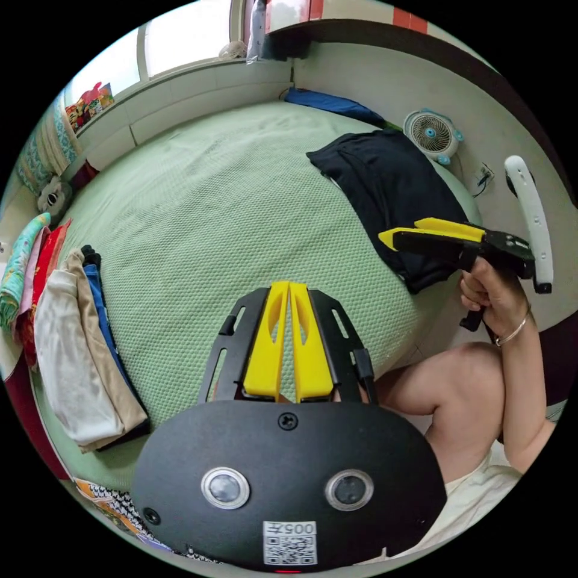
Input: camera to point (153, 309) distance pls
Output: about 219 mm
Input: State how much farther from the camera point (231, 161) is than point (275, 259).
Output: about 103 mm
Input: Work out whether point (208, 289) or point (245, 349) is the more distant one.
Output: point (208, 289)
